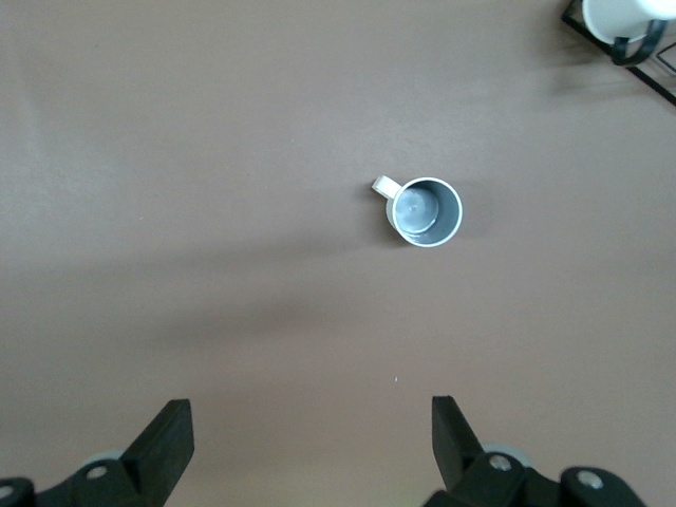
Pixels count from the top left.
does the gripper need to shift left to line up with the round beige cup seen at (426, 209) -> Nope
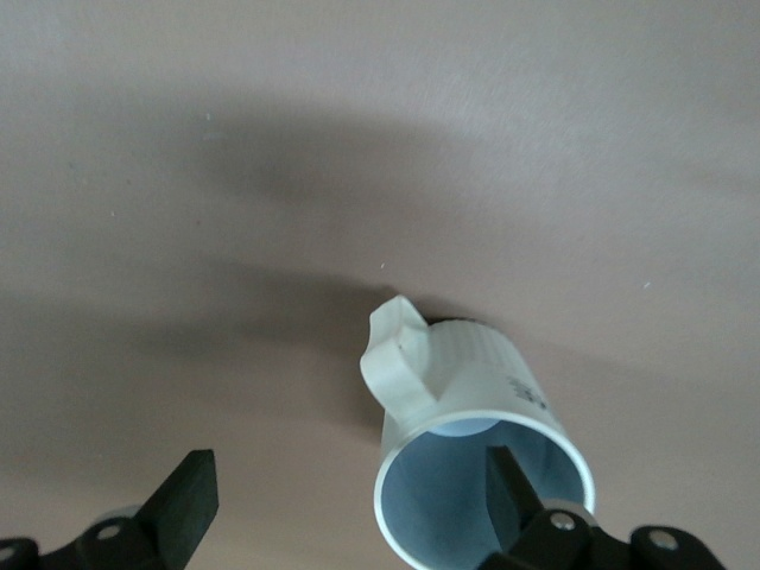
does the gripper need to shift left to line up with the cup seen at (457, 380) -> Nope
